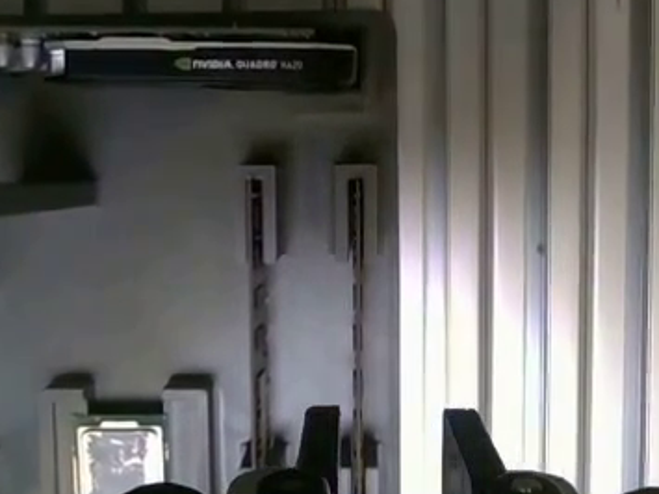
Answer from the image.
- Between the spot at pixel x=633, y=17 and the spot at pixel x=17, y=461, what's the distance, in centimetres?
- 29.6 centimetres or so.
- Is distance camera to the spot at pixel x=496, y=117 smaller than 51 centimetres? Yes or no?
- yes
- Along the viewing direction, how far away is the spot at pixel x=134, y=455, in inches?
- 11.1 inches.
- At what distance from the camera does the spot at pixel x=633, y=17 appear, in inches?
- I'd estimate 10.8 inches.
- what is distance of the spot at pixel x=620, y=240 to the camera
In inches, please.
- 11.2 inches from the camera.
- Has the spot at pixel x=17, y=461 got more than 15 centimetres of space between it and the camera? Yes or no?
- yes
